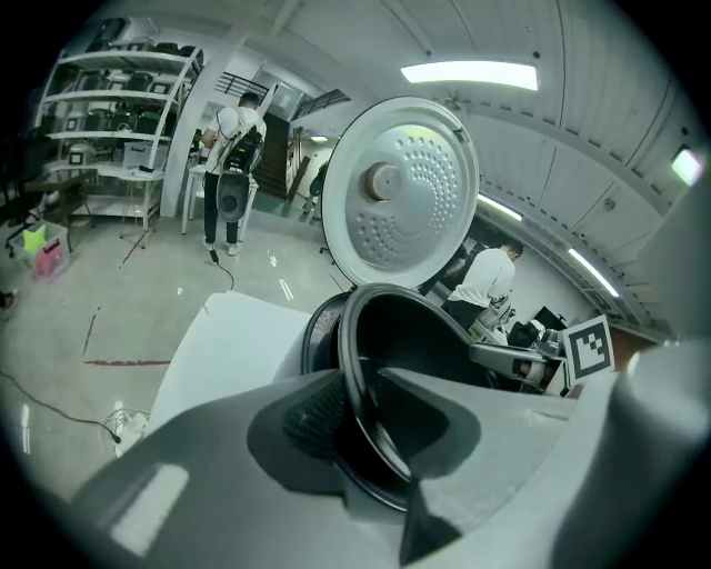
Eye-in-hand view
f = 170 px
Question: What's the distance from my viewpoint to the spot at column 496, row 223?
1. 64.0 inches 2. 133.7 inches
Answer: 2

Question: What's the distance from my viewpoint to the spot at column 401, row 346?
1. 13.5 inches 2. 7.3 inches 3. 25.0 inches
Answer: 2

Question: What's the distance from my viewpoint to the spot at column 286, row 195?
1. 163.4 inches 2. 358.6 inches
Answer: 1

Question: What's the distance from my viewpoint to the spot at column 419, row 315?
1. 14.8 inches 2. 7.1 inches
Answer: 2

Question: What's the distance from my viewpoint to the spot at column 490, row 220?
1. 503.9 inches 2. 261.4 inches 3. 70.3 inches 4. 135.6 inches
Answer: 4

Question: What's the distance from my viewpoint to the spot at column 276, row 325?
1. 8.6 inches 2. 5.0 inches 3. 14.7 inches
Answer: 3

